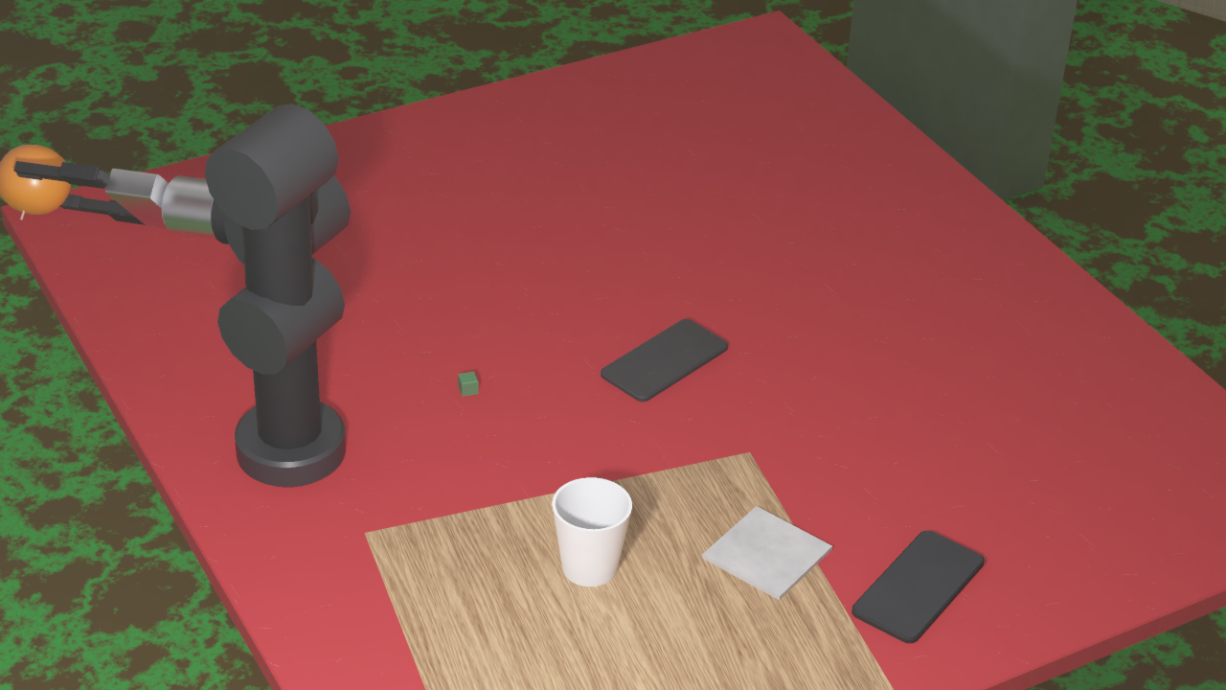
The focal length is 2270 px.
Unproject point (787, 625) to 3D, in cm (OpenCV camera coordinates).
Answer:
(17.3, 27.8, 225.1)

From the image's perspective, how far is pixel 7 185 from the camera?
2.389m

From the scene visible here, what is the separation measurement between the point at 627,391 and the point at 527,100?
62.7 centimetres

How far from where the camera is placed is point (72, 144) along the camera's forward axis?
4016 mm

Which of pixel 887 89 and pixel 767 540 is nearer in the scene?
pixel 767 540

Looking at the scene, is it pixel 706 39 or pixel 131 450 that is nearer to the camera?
pixel 706 39

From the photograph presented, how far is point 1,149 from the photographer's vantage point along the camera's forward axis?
399.7cm

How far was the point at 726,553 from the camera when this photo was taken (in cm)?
232.2

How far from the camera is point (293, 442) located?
237.8 centimetres

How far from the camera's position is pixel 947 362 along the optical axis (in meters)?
2.595

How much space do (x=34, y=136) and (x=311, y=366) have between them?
188.3 cm

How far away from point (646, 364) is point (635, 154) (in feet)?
1.455

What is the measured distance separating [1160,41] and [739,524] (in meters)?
2.410

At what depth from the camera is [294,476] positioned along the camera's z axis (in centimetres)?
237.5

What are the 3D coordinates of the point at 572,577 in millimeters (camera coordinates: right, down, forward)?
(-41, 234, 2284)

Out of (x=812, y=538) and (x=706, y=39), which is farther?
(x=706, y=39)

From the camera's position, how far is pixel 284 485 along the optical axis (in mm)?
2381
